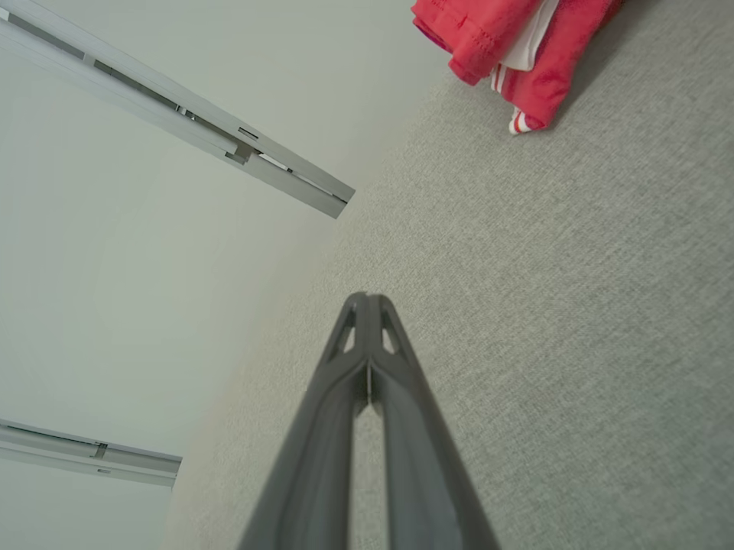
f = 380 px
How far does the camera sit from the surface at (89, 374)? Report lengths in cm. Roughly 72.6 centimetres.
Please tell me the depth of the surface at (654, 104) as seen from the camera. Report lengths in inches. Roughly 6.2 inches.
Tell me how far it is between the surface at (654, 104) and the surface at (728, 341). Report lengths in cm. Roughly 10.2 centimetres.
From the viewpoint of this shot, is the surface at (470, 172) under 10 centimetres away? No.
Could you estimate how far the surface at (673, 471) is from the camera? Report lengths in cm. Roughly 11.3 centimetres.
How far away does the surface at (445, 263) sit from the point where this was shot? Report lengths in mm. Roughly 225 millimetres.
